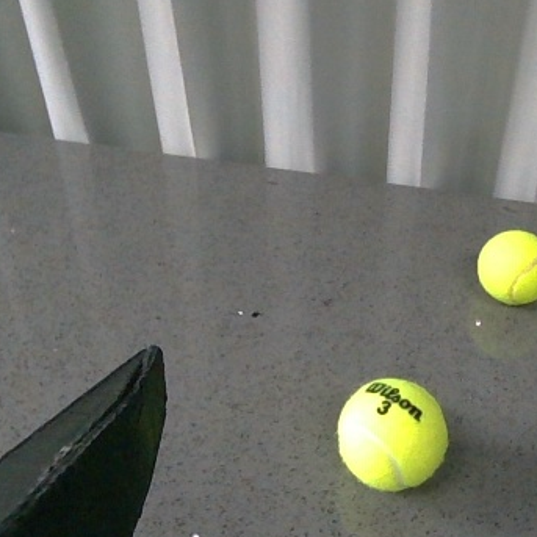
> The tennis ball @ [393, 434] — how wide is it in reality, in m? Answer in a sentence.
The tennis ball @ [393, 434] has a width of 0.067 meters.
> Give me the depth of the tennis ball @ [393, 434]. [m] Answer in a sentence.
Measured from the camera, the tennis ball @ [393, 434] is 0.358 meters away.
